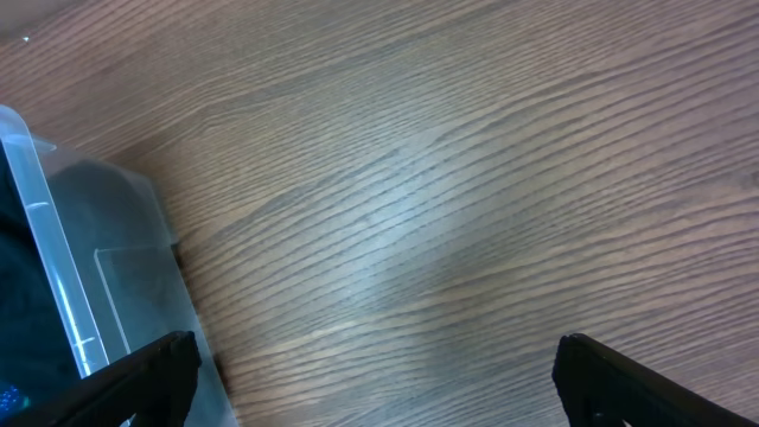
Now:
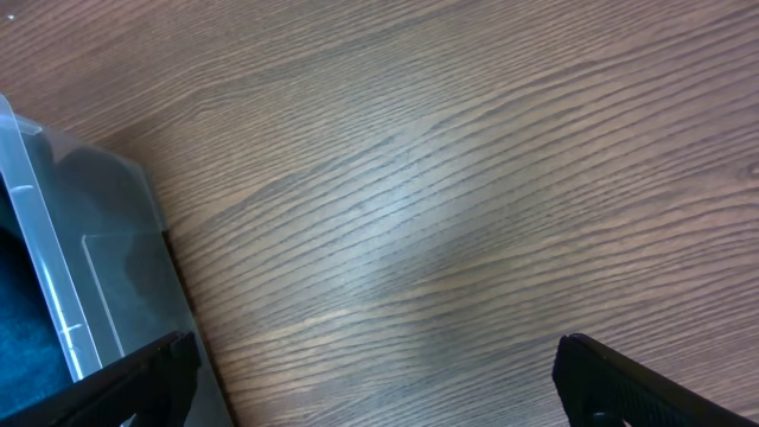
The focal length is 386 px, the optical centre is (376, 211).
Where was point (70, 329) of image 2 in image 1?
[84, 342]
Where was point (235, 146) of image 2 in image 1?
[242, 160]
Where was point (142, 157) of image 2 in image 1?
[152, 172]
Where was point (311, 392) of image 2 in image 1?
[319, 404]
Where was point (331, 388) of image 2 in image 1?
[339, 400]
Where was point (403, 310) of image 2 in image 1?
[410, 321]
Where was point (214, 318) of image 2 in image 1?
[222, 331]
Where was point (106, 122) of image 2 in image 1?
[116, 139]
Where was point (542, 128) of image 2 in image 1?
[545, 139]
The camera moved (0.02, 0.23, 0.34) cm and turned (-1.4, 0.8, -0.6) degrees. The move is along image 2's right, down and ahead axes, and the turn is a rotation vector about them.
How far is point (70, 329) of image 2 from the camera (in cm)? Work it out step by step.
Match in image 1: (84, 342)
Lens distortion: small
Corrected for the turn = (84, 342) rotated by (1.4, -0.8, 0.6) degrees = (76, 330)
Disparity in x = 76 - 70 = 6 px, too small to triangulate
Depth by eye: about 20.0 cm
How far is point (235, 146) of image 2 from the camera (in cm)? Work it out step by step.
Match in image 1: (242, 160)
Lens distortion: small
Corrected for the turn = (242, 160) rotated by (1.4, -0.8, 0.6) degrees = (236, 149)
Disparity in y = 149 - 146 = 3 px, too small to triangulate
Depth by eye: about 33.4 cm
